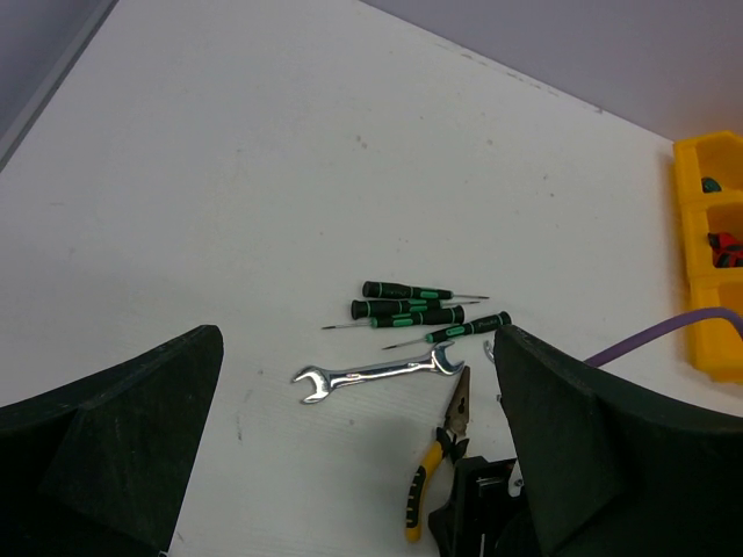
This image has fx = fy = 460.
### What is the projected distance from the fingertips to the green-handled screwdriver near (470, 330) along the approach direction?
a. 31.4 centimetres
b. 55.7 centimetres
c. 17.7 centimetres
c. 17.7 centimetres

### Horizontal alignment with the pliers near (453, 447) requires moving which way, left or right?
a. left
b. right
b. right

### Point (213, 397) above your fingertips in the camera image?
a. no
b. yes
a. no

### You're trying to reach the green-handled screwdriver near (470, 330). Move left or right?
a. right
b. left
a. right

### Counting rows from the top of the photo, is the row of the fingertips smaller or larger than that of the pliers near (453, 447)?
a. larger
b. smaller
b. smaller

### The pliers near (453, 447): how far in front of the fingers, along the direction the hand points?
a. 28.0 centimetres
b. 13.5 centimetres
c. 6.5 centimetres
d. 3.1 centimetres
c. 6.5 centimetres

